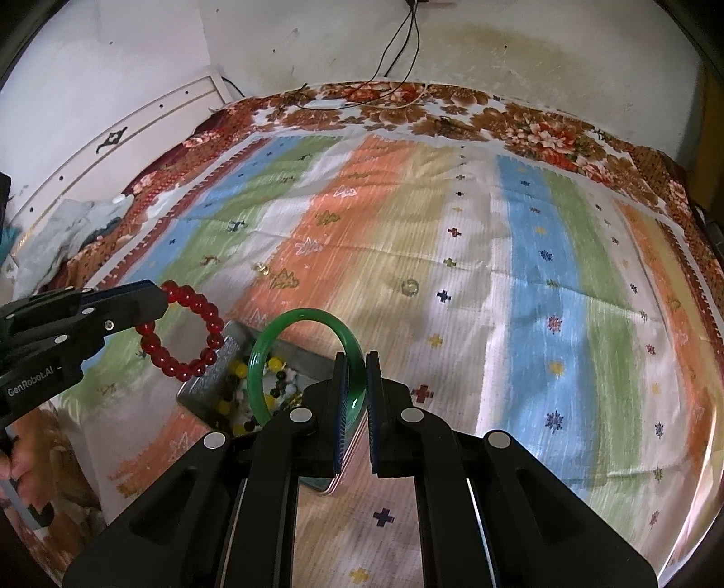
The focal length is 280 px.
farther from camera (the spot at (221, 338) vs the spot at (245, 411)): the spot at (245, 411)
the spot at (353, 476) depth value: 193 mm
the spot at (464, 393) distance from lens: 230 mm
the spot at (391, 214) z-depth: 407 mm
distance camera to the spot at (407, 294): 311 mm
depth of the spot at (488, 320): 280 mm
